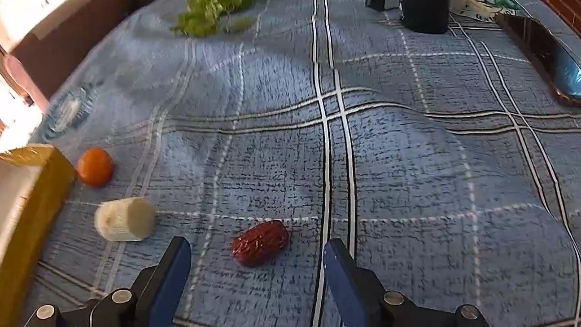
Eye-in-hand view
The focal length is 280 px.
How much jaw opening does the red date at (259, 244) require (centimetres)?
My estimate is 2.0 cm.
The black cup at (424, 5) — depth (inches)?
That's 7.5 in.
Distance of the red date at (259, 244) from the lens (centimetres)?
13.4 cm.
